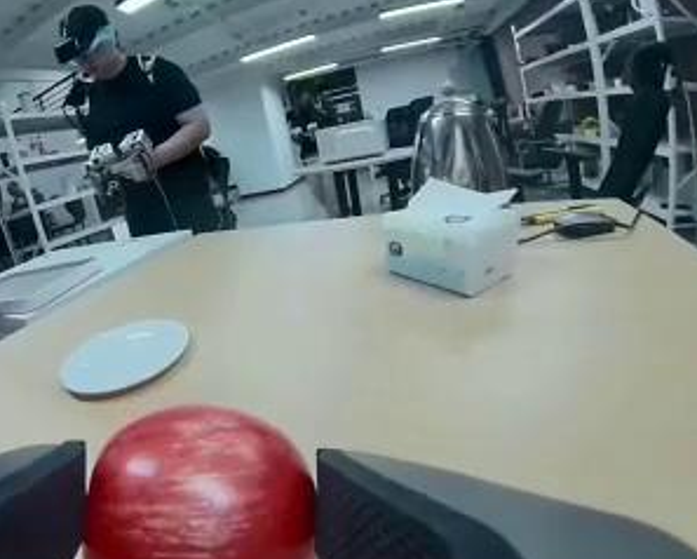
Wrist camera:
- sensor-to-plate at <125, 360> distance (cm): 32.4
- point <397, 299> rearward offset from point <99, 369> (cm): 11.4
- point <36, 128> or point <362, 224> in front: point <362, 224>
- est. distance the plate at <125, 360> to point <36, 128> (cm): 368.0
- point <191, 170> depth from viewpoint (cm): 106.9
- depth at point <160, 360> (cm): 31.6
